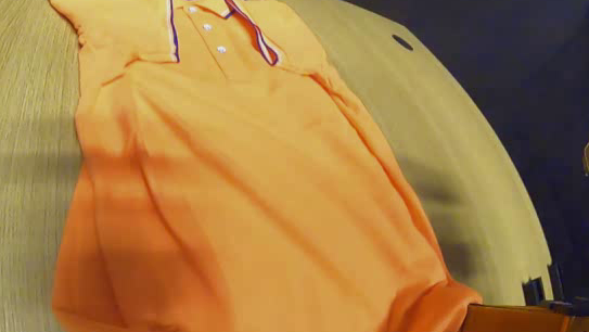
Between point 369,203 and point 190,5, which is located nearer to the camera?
point 369,203

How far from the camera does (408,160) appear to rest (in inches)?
15.28

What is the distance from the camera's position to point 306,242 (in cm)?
23.5

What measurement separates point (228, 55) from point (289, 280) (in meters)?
0.260

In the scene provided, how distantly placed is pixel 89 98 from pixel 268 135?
0.146 m

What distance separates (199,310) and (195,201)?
7.9 centimetres

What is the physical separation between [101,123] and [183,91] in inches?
3.14

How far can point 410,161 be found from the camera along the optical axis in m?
0.389

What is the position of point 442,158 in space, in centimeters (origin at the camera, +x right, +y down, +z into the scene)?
(20.2, -1.9, 44.0)

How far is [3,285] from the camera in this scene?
0.127 m

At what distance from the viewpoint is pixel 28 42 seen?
24.9cm

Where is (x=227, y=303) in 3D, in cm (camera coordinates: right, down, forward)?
(-3.5, 8.8, 18.0)

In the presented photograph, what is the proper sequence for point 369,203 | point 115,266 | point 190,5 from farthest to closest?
point 190,5 → point 369,203 → point 115,266

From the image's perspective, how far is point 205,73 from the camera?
0.309m

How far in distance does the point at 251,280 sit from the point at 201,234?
0.044 metres

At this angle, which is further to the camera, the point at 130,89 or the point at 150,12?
the point at 150,12

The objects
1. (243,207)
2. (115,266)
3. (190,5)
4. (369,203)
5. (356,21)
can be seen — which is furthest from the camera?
(356,21)

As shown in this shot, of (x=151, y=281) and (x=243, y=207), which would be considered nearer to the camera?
(x=151, y=281)

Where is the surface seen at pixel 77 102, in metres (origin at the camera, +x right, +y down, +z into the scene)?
(-0.161, -0.063, 0.228)

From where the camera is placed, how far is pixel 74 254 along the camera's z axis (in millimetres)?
159

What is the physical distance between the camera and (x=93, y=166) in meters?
0.196

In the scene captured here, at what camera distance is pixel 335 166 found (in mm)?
299

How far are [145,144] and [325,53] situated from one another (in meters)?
0.328
